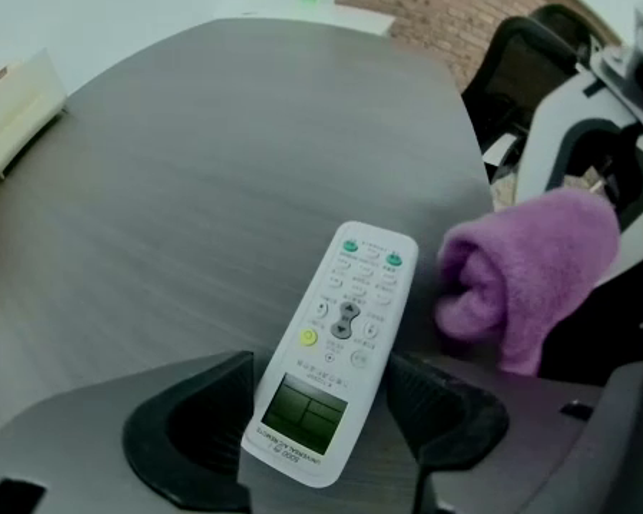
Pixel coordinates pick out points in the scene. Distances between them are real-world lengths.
the spot at pixel (450, 221) to the spot at pixel (292, 188) dist: 5.1 in
depth to the spot at pixel (292, 188): 6.2 in
the spot at pixel (338, 110) vs the spot at pixel (450, 221) closest: the spot at pixel (450, 221)
the spot at pixel (421, 185) or the spot at pixel (191, 317) farther away: the spot at pixel (421, 185)
the spot at pixel (297, 388)–the spot at pixel (338, 110) distance: 10.1 in
the spot at pixel (297, 388) depth: 3.5 in
camera range to the spot at pixel (249, 317): 4.6 in
